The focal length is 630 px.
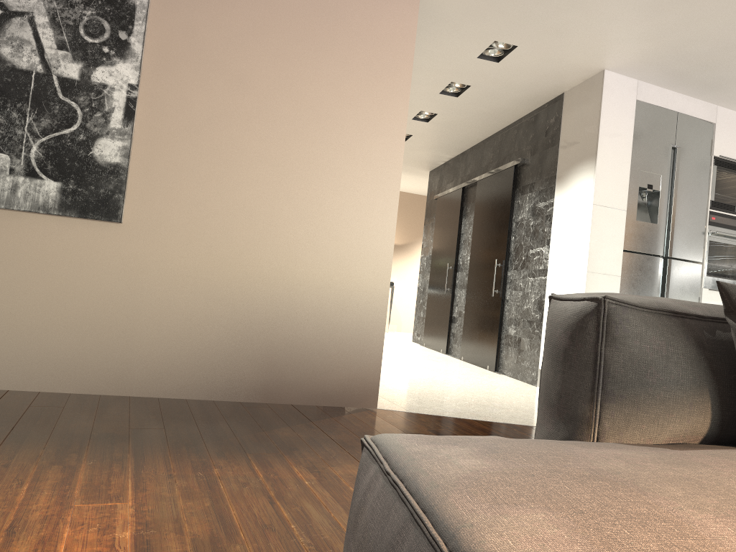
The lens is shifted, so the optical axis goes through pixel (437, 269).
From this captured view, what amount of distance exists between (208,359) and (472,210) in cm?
447

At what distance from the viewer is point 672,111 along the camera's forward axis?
5.08 metres

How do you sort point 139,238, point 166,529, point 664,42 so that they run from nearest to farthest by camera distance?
point 166,529 → point 139,238 → point 664,42

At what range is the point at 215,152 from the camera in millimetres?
3298

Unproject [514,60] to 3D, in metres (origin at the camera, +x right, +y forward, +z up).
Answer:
(0.59, 4.78, 1.59)

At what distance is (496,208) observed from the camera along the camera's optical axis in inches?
255

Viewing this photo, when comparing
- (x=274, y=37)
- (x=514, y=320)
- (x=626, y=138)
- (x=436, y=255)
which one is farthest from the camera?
(x=436, y=255)

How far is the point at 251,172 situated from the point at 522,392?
2.62m

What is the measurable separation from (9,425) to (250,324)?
117cm

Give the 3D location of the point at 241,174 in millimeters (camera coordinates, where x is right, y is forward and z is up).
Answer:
(-1035, 3334, 503)

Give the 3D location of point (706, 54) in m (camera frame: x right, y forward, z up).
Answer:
(1.85, 4.35, 1.48)

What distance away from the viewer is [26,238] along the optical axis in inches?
120

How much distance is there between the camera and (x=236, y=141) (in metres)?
3.33

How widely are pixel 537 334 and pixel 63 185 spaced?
3.63m

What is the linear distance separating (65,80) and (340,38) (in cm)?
139

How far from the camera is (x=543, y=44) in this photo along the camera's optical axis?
4461 millimetres

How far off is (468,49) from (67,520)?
13.1ft

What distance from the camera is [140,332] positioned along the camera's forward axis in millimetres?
3181

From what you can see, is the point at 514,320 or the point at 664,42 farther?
the point at 514,320

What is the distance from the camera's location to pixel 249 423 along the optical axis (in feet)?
9.27

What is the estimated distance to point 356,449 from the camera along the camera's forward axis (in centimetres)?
256

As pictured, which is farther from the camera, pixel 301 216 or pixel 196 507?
pixel 301 216

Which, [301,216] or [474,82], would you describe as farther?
[474,82]
